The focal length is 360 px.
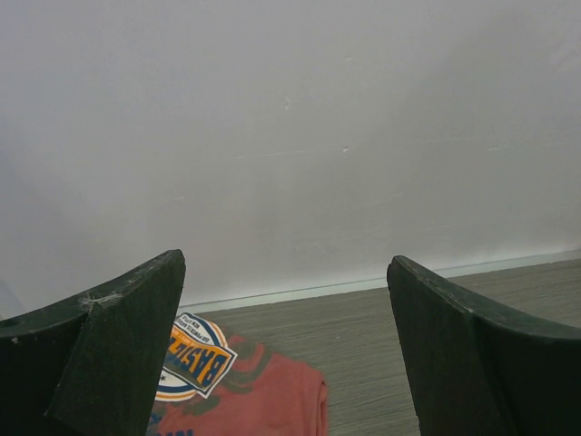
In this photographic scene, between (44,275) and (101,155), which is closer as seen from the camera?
(101,155)

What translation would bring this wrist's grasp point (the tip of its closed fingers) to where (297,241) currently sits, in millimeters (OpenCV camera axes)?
(11, 13, 341)

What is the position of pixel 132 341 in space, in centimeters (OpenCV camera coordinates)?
(-4.5, 3.5, 10.1)

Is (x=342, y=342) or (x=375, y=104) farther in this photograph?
(x=342, y=342)

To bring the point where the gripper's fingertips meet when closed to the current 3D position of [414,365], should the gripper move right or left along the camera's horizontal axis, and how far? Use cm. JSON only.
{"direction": "right", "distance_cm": 4.4}

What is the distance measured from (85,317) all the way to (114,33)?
297 millimetres

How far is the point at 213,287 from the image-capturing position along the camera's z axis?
0.522 meters

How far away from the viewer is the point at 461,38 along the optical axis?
1.141 feet

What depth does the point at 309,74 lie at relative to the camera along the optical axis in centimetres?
34.6

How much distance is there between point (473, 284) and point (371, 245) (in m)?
0.181

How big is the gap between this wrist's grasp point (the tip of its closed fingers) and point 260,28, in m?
0.249

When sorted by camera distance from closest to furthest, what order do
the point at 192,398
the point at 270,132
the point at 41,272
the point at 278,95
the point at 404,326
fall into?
the point at 404,326
the point at 278,95
the point at 270,132
the point at 192,398
the point at 41,272

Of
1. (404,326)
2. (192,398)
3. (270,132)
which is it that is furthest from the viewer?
(192,398)

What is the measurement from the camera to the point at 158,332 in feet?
0.399

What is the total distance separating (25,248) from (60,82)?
8.68 inches

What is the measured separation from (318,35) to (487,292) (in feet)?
1.474

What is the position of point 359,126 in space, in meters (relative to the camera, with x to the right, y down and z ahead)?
(0.075, -0.103, 0.393)

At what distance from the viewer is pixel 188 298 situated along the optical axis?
1.729ft

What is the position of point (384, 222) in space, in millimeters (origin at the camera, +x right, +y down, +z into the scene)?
(131, 3, 496)

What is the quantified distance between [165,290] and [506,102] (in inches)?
17.04

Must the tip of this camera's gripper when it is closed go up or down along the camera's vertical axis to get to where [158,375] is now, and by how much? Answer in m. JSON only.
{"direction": "down", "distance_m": 0.038}

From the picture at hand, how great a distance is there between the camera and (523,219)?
0.544m

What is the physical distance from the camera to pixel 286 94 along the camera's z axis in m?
0.356

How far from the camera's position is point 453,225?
52.6 centimetres

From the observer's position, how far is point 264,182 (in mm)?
419

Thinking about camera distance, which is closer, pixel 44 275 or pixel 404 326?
pixel 404 326

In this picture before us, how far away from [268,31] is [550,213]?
51.0 cm
